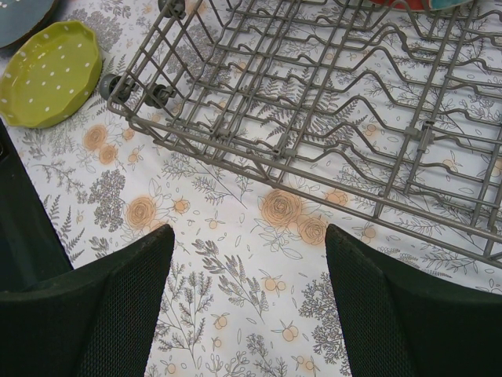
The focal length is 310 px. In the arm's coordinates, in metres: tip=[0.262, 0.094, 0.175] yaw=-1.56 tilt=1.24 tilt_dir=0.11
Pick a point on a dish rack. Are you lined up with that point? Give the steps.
Dish rack: at (332, 109)
Going straight down, the gripper lands at: (298, 268)
Offset right in the picture ≈ 0.046 m
Offset up in the picture ≈ 0.167 m
Picture right, in the arm's axes = (cos(yaw), sin(yaw)) = (cos(-1.56), sin(-1.56)) = (0.011, -1.000)
Picture up, in the arm's axes = (-sin(yaw), cos(yaw)) = (1.000, 0.011)
Move = offset right × picture right + offset up × picture up = 0.046 × (0.011, -1.000) + 0.167 × (1.000, 0.011) = (0.168, -0.044) m
New position = tip + move = (0.262, 0.094) + (0.168, -0.044) = (0.430, 0.050) m
Distance to move = √(0.168² + (-0.044)²) = 0.174 m
Lined up (within 0.02 m)? 0.174 ≥ 0.02, so no
